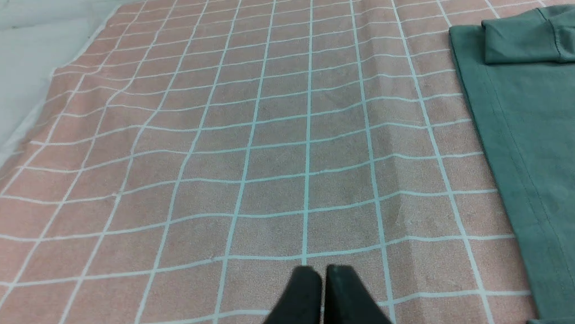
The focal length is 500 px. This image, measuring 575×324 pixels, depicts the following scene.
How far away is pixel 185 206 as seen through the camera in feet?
1.18

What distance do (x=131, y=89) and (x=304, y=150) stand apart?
0.760 feet

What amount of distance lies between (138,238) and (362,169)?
16.0cm

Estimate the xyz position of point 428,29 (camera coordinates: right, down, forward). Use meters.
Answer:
(0.142, -0.133, 0.508)

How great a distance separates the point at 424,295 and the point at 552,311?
61 millimetres

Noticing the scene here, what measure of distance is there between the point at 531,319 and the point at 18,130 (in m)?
0.48

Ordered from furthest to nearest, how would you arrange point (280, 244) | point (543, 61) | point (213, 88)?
1. point (213, 88)
2. point (543, 61)
3. point (280, 244)

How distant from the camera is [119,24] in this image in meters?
0.70

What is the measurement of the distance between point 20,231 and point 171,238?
122 mm

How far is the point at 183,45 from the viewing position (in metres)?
0.60

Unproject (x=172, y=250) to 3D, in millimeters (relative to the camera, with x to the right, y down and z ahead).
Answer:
(-73, 57, 327)

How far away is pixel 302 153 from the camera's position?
1.259 ft

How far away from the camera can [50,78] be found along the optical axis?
0.57 m

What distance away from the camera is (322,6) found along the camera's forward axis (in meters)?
0.61

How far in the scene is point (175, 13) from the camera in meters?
0.69

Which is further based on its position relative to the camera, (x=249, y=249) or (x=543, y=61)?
(x=543, y=61)

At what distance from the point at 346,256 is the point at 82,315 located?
158mm

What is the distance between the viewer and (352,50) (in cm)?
50.4

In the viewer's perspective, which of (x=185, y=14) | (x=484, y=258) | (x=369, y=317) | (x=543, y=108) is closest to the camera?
(x=369, y=317)

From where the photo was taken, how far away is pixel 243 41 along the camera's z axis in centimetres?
57.5

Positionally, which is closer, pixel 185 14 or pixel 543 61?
pixel 543 61

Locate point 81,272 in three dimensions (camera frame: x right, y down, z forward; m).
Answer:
(-0.131, 0.070, 0.328)

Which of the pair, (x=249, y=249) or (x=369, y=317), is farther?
(x=249, y=249)
